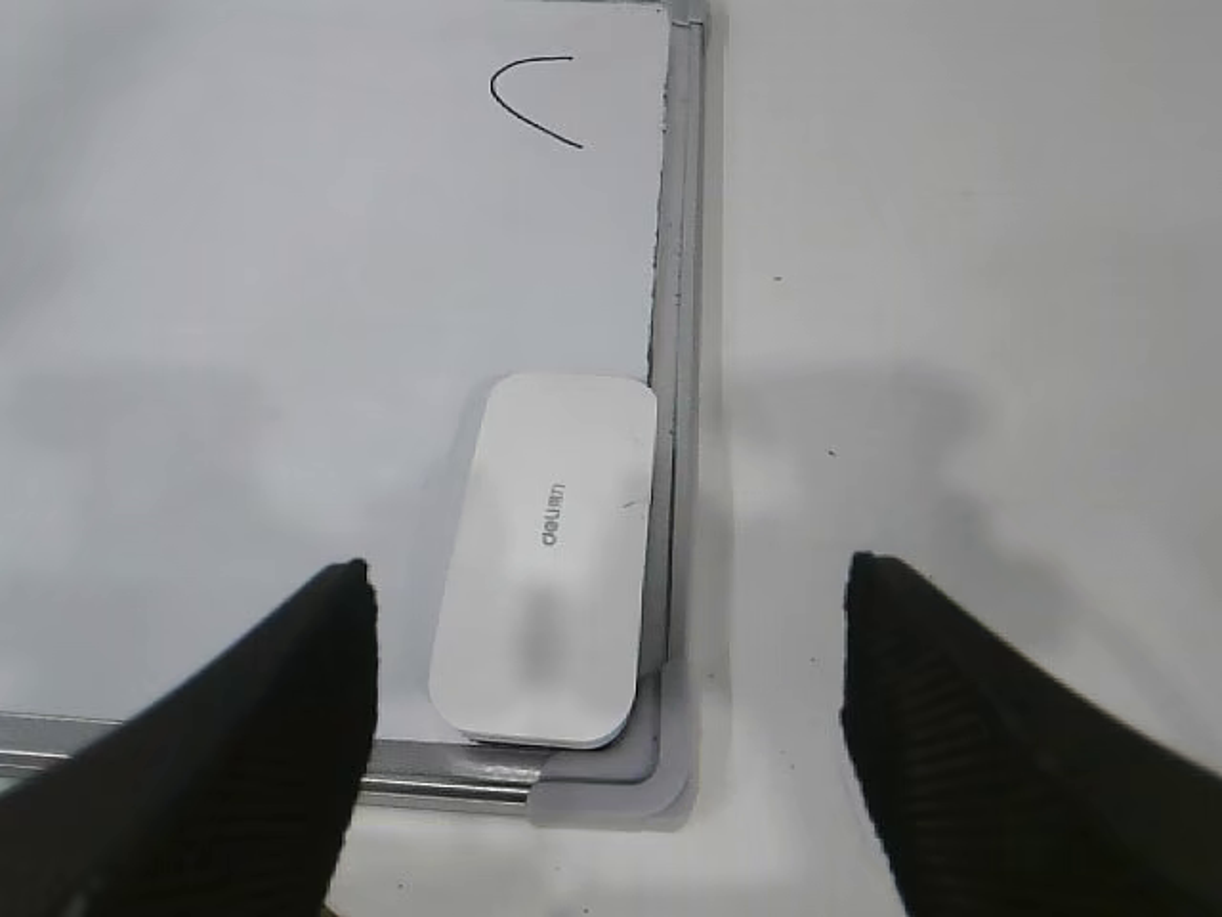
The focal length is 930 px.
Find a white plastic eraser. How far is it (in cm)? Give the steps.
Position in the image: (537, 648)
Opposite edges: (455, 551), (641, 566)
Size in the image = √((641 - 455)² + (566 - 551)²) = 187 px
Real size ≈ 5.7 cm
Distance = focal length × real size / size in the image = 930 × 5.7 / 187 = 28.3 cm
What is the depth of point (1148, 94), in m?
0.464
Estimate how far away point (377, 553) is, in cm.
32.6
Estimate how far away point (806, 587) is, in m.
0.320
